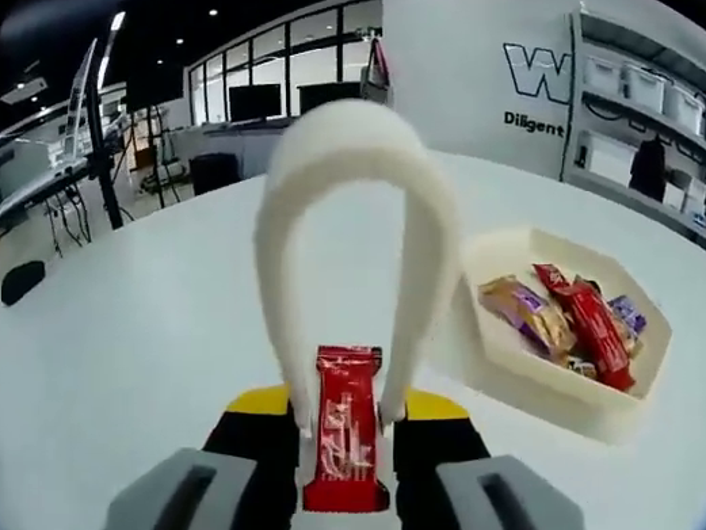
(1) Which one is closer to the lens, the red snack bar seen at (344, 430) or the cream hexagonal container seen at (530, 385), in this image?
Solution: The red snack bar.
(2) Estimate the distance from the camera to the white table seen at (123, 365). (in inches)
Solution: Around 5.8 inches.
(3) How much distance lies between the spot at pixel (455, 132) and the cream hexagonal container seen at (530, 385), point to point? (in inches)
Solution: Around 95.3 inches.
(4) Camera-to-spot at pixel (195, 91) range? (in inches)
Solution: Around 169.5 inches.
